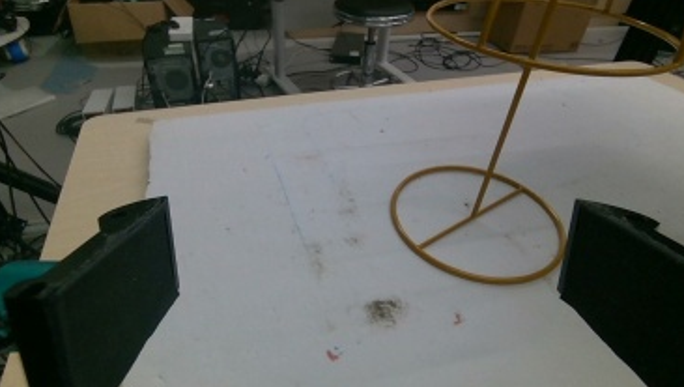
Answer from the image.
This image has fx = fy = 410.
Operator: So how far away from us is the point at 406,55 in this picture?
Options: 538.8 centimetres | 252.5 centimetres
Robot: 252.5 centimetres
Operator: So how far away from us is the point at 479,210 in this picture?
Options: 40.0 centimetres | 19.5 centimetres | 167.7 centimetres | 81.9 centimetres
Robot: 40.0 centimetres
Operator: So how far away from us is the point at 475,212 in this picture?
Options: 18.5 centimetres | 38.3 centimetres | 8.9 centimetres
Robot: 38.3 centimetres
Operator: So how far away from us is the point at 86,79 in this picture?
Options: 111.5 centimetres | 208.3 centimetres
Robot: 208.3 centimetres
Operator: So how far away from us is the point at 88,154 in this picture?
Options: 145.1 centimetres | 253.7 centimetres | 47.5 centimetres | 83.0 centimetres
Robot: 47.5 centimetres
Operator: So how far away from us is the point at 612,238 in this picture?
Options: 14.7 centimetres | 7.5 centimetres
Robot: 7.5 centimetres
